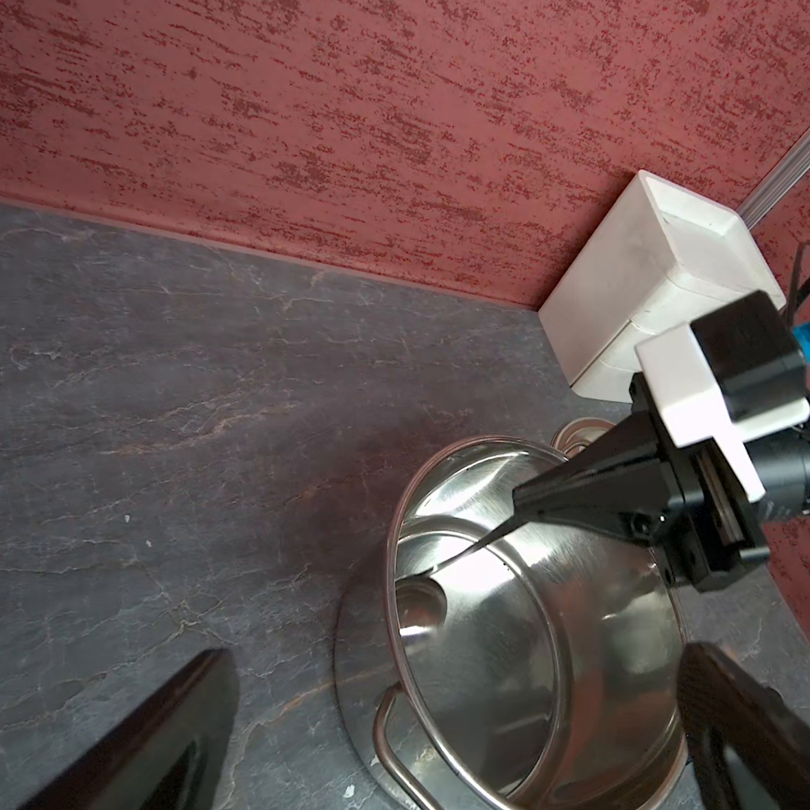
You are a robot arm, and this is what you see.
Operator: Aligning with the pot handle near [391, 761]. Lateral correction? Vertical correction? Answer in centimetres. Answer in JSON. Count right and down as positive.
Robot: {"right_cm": -3.4, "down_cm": 17.0}
